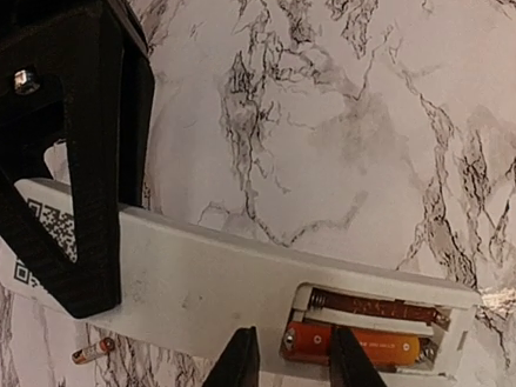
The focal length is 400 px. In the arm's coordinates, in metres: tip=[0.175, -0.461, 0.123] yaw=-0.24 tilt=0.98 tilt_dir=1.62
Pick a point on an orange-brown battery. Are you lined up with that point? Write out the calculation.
Orange-brown battery: pixel (307, 341)
Spot straight below the gripper: (300, 344)
Error right in the picture ≈ 0.002 m
Error up in the picture ≈ 0.001 m
Picture right, in the arm's axes = (cos(yaw), sin(yaw)) = (cos(-0.24), sin(-0.24)) = (0.971, -0.238)
Picture up, in the arm's axes = (-sin(yaw), cos(yaw)) = (0.238, 0.971)
Move = error right · picture right + error up · picture up = 0.002 · (0.971, -0.238) + 0.001 · (0.238, 0.971) = (0.002, 0.000) m
Goal = tip + move = (0.175, -0.461) + (0.002, 0.000) = (0.177, -0.461) m
Length of the move = √(0.002² + 0.000²) = 0.002 m
Lined up (within 0.02 m)? 0.002 < 0.02, so yes
